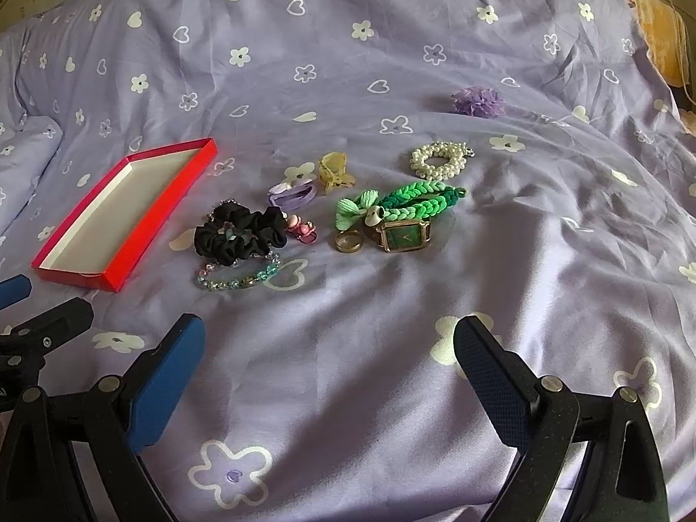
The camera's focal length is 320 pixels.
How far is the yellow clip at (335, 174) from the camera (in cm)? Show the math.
Actual span ≈ 3.5 cm
Endpoints: (328, 153), (340, 187)
Apparent span = √((340 − 328)² + (187 − 153)²) = 36 px
Distance = focal length × actual span / apparent span = 320 × 3.5 / 36 = 31.1 cm
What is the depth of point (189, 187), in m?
0.41
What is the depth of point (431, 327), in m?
0.17
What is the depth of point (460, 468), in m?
0.10
